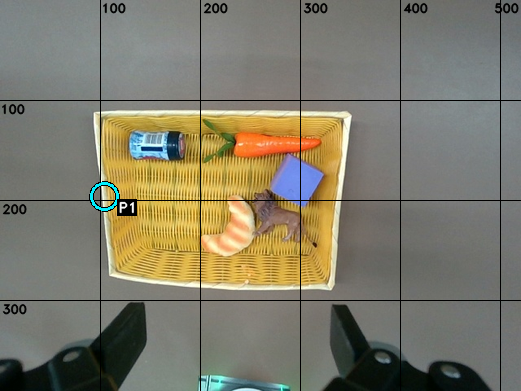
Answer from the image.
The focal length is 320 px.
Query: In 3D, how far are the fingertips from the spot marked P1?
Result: 16.7 inches
